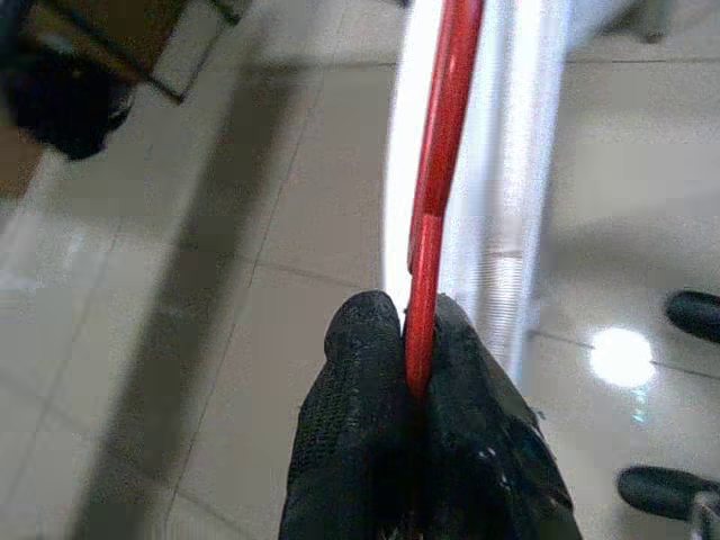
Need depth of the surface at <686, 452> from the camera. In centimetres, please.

It's about 68.5 cm away.

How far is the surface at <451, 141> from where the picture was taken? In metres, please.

Roughly 0.065 m from the viewpoint.

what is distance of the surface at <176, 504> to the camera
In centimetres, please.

Close to 100.2 cm.

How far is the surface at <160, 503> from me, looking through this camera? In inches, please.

It's roughly 40.1 in from the lens.

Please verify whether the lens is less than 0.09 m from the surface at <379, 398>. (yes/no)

yes

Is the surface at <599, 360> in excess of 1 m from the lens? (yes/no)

no

